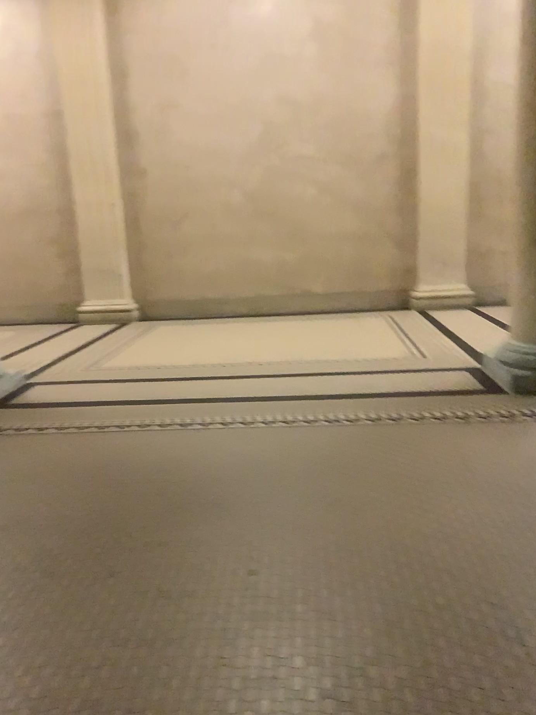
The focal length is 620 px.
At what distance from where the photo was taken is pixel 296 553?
2195 mm

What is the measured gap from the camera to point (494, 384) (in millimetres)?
4234

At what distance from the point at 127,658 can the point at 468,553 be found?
3.88 feet

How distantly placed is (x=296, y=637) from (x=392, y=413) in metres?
2.19

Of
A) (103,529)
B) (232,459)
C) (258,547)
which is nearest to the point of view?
(258,547)

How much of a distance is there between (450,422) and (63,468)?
213cm

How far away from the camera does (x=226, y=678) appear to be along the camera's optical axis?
1597 millimetres

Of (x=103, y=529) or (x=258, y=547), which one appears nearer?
(x=258, y=547)

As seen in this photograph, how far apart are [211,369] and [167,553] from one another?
2661 millimetres

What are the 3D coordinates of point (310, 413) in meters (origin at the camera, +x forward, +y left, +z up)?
(3.84, -0.26, -0.35)

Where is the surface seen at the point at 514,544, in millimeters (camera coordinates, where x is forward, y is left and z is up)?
(2217, -878, -665)

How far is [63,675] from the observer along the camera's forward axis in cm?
163

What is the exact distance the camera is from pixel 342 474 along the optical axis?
289cm

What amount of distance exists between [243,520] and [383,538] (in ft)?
1.80

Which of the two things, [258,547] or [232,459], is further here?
[232,459]

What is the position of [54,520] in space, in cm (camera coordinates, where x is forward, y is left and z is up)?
(251, 86, -66)

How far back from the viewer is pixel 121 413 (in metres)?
3.94

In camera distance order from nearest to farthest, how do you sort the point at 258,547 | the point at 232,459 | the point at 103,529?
the point at 258,547 → the point at 103,529 → the point at 232,459

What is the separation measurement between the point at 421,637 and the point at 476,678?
0.62 feet

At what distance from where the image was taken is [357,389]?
4.31m

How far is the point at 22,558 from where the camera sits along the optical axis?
2.22 m

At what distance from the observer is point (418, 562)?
2.11 m
